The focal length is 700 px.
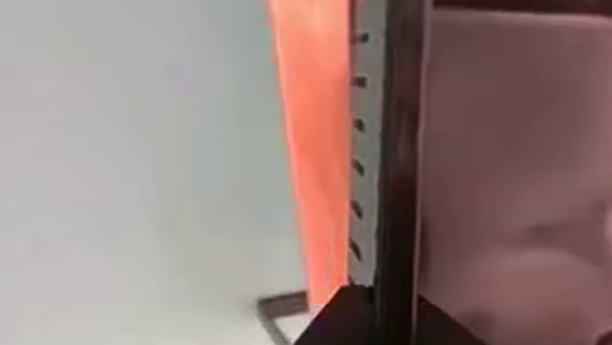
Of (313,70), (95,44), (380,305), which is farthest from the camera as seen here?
(95,44)

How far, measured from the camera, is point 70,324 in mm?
347

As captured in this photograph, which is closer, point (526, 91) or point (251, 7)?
point (526, 91)

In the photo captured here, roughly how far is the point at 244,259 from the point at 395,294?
280mm

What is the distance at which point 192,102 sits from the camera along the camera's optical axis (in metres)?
0.357

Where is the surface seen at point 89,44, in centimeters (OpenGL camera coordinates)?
(-10.5, 6.2, -34.8)

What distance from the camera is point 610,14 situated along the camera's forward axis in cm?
18.4

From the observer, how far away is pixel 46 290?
0.345 metres

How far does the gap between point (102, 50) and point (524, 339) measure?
249mm

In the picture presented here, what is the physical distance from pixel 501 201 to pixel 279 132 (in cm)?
19.5

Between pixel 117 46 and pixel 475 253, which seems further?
pixel 117 46

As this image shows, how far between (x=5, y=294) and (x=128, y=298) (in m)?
0.058

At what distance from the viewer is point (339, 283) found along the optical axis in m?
0.219

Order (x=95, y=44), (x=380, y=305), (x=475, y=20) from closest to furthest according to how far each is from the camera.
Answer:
(x=380, y=305), (x=475, y=20), (x=95, y=44)

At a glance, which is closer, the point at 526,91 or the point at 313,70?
the point at 526,91

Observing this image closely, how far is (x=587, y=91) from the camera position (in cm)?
18.7

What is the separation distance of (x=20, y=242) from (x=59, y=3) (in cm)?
11.7

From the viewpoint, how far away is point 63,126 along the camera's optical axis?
34.6 cm

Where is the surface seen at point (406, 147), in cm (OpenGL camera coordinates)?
(1.2, 0.3, -8.4)

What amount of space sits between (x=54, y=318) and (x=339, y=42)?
21.4 centimetres

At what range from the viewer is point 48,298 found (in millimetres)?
345

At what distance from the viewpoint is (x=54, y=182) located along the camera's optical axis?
1.134ft

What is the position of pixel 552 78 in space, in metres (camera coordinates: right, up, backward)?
(0.065, 0.024, -0.184)
